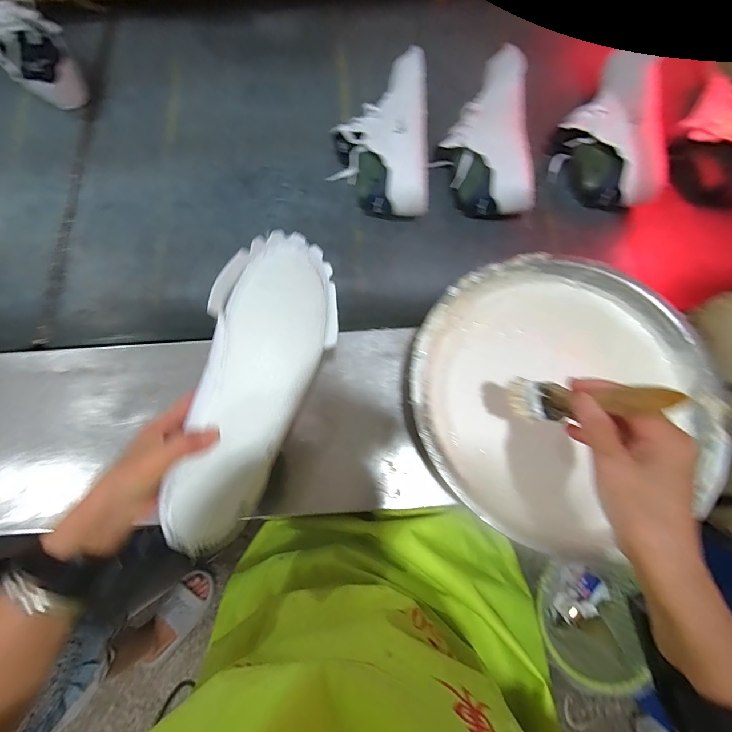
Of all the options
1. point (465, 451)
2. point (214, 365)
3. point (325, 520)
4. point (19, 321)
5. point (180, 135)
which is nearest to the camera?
point (214, 365)

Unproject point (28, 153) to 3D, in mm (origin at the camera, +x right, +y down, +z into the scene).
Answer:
(-598, -377, 653)

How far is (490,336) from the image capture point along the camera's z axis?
0.454 metres

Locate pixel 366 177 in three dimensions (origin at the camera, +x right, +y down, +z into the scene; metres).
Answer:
(0.001, -0.293, 0.574)

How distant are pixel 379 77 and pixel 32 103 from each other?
0.649m

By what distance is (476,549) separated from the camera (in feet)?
1.487

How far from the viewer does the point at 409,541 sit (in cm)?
43.1

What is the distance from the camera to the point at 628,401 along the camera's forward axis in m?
0.264

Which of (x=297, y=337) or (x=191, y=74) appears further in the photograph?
(x=191, y=74)

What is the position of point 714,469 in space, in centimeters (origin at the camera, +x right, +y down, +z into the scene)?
(35.8, 10.6, 37.8)

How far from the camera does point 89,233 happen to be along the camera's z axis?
60.9 centimetres

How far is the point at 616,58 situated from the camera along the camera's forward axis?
0.619m

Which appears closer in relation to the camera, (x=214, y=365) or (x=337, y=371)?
(x=214, y=365)

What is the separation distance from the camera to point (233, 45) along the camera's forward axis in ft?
2.377

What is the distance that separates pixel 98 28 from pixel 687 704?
1.250 metres

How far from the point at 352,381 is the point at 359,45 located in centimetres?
69.8

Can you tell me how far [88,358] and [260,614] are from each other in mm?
414

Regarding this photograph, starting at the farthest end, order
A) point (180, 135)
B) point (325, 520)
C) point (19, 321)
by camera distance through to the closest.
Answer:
point (180, 135), point (19, 321), point (325, 520)

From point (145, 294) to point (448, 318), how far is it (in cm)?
47.8

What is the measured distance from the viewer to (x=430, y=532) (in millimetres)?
440

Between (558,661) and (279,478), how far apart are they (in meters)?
0.715

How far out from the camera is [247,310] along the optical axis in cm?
34.4

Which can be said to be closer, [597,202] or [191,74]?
[597,202]
